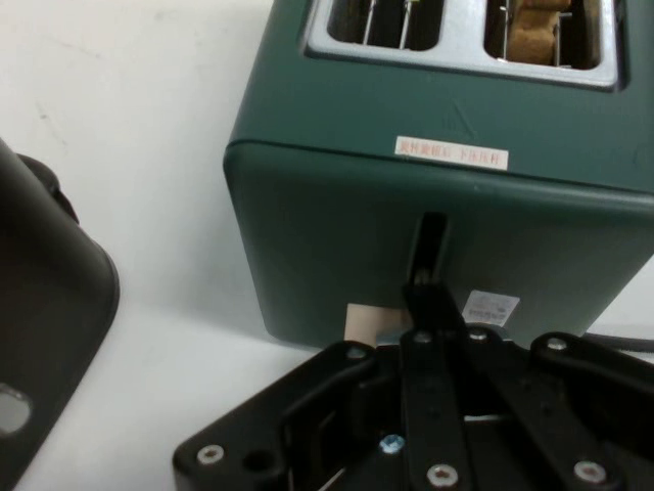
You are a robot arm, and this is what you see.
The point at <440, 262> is 122mm above the work surface.
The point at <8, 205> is 109mm above the work surface.
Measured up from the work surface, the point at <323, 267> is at 104mm.
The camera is 300mm above the work surface.
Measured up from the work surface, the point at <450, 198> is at 157mm.
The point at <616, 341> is 0mm above the work surface.
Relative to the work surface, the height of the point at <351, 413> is 162mm.
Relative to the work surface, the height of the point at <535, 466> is 193mm.
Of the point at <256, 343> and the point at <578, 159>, the point at <578, 159> is higher.
